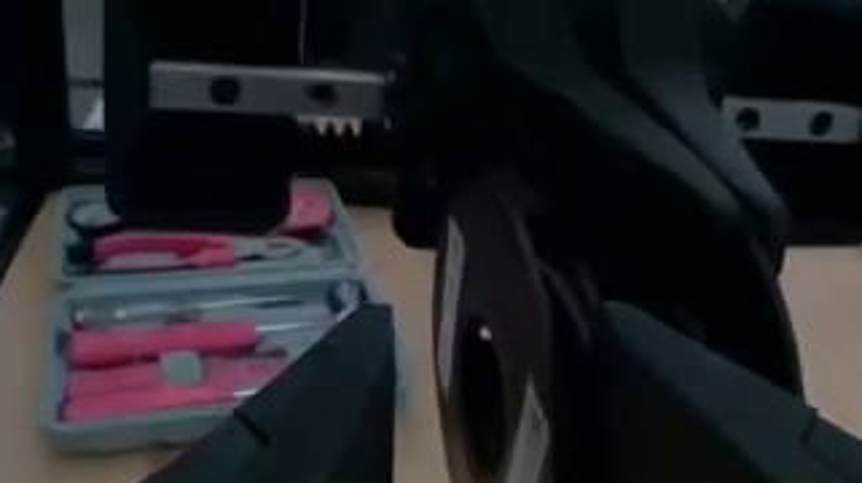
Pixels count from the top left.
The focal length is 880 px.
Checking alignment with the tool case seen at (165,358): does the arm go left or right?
left
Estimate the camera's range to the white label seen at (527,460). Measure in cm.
12.1 centimetres
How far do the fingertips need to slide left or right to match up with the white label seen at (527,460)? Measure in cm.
right 0.5 centimetres
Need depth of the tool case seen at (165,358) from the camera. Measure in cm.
51.0 centimetres
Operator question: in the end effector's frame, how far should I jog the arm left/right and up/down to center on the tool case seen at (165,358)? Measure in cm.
left 15.7 centimetres and down 21.7 centimetres
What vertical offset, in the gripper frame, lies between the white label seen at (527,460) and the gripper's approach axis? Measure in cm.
down 2.2 centimetres
